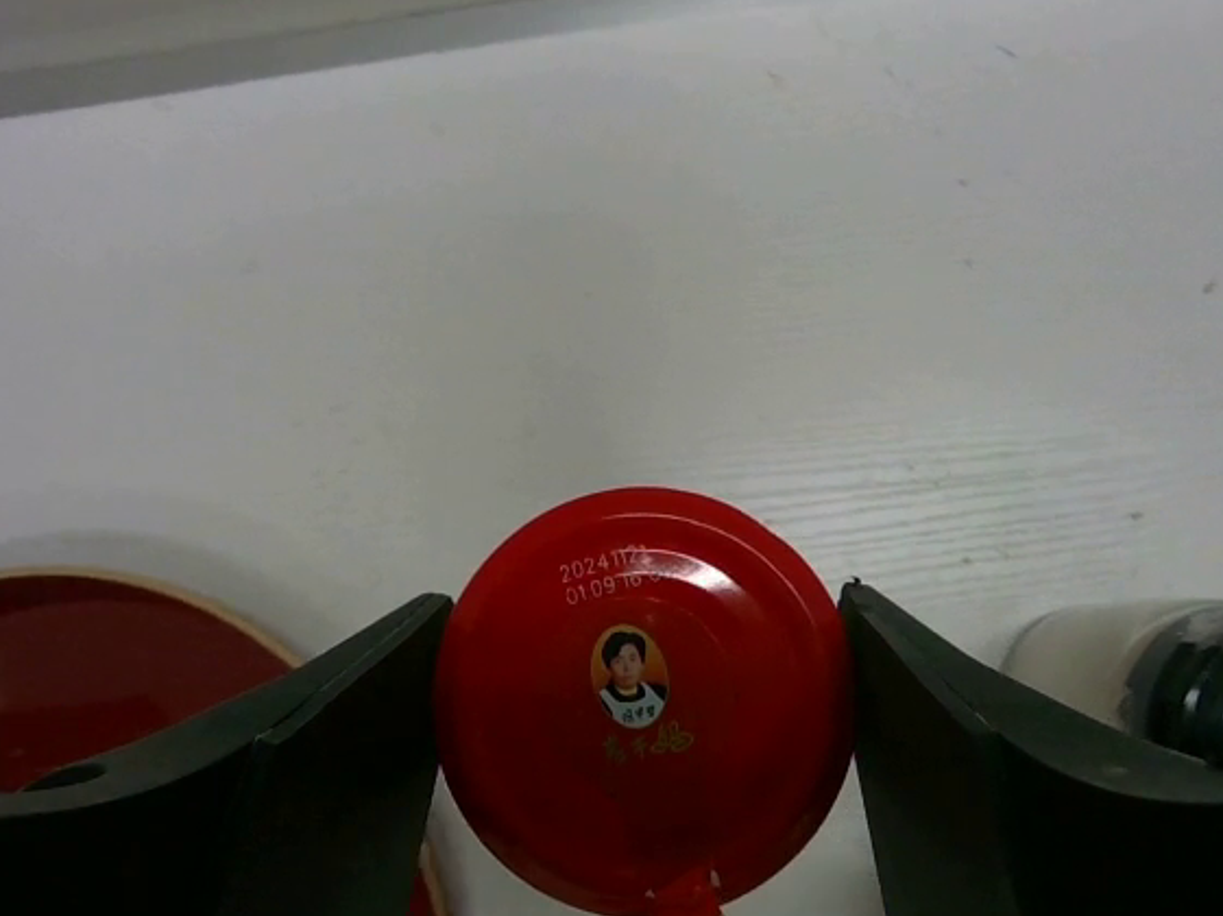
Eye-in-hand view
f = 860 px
1. Is the red-lidded jar more than 14 centimeters wide, edge to edge? True or false?
False
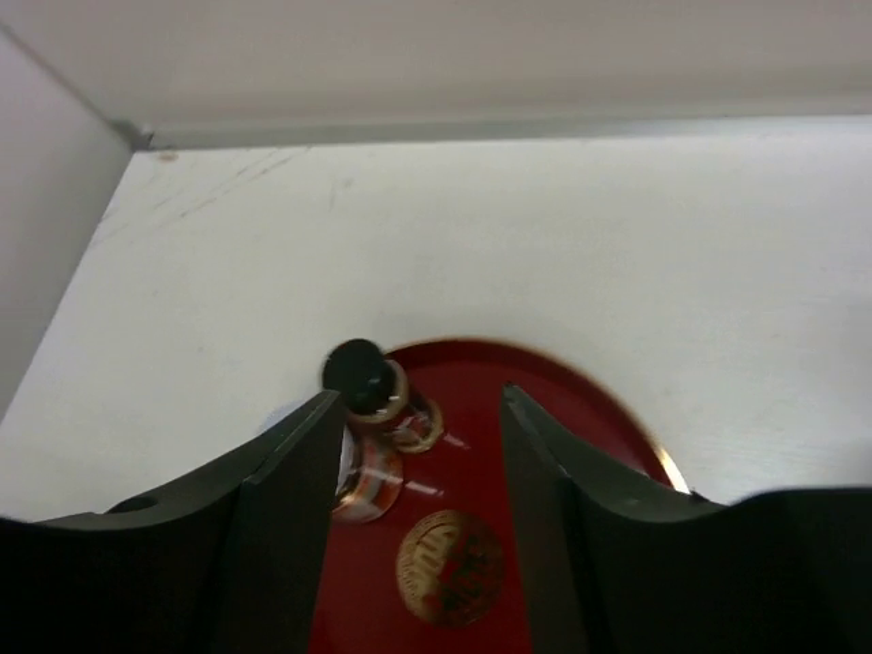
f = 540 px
2. Is the gold ornamental emblem more than 4 centimeters wide, edge to edge? True or false?
True
